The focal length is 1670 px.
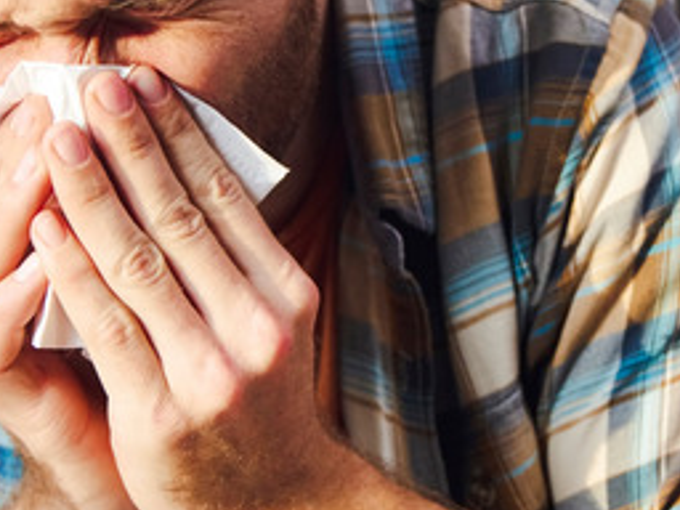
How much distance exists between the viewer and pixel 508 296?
2.87 feet

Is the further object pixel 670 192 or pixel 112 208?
pixel 670 192

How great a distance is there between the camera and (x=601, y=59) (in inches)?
34.3

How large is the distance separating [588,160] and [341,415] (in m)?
0.19

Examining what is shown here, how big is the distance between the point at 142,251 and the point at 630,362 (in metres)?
0.29

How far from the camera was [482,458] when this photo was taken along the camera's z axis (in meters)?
0.90

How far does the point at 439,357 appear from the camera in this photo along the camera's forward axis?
3.02 ft

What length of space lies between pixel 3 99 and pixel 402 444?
297mm

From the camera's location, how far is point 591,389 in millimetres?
857

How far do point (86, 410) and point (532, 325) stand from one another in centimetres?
25

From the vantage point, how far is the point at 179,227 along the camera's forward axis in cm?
69

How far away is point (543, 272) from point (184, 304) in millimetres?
249

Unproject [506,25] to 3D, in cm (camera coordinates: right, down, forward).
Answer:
(9, -12, 90)

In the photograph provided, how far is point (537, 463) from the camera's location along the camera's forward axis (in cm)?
89

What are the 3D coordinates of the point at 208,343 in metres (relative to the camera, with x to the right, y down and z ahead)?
(-0.05, 0.04, 0.70)

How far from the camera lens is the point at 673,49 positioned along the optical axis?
90cm

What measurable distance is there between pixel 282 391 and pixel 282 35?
19 centimetres

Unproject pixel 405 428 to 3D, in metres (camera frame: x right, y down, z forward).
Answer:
(0.04, 0.09, 0.90)

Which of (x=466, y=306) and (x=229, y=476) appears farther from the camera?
(x=466, y=306)

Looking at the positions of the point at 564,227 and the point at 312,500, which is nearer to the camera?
the point at 312,500

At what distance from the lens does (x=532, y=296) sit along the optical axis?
89 centimetres
